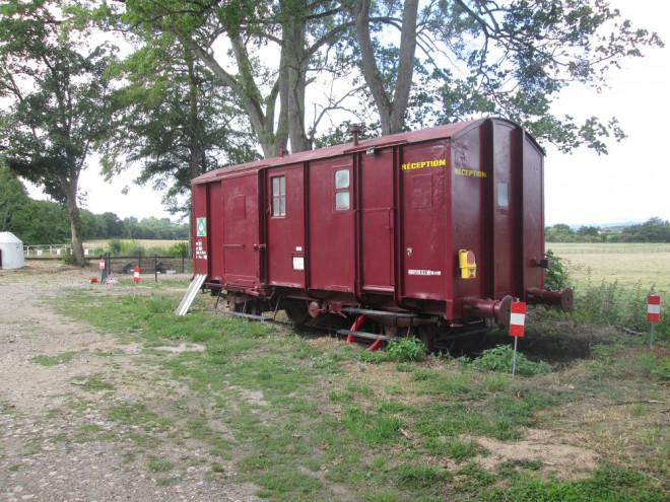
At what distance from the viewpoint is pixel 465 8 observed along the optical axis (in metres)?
15.5

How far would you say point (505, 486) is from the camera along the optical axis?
12.9 feet

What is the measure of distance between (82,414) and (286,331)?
5676 millimetres

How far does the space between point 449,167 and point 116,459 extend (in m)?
5.67

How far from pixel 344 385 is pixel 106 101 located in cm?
2971

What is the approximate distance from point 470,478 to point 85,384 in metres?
5.13

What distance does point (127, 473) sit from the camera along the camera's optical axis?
4410 millimetres

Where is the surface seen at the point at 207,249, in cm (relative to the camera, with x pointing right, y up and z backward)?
(-320, 3, -1411)

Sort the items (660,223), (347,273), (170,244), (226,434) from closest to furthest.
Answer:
1. (226,434)
2. (347,273)
3. (660,223)
4. (170,244)

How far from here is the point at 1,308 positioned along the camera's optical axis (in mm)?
15055

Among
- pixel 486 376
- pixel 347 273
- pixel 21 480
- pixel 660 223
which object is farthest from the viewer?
pixel 660 223

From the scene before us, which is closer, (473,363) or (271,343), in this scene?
(473,363)

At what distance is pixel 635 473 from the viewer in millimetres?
3898

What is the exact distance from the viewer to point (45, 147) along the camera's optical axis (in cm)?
3031

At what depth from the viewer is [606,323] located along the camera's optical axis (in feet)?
36.6

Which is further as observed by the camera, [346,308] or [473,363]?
[346,308]

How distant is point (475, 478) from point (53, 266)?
34.2 m

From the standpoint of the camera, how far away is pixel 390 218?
885cm

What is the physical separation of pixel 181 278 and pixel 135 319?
43.5ft

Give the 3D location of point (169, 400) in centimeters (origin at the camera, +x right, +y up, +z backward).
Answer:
(-191, -172, -647)

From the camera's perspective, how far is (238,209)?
12672 mm

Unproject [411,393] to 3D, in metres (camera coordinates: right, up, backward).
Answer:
(0.86, -1.61, -6.31)

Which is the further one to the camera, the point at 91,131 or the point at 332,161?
the point at 91,131
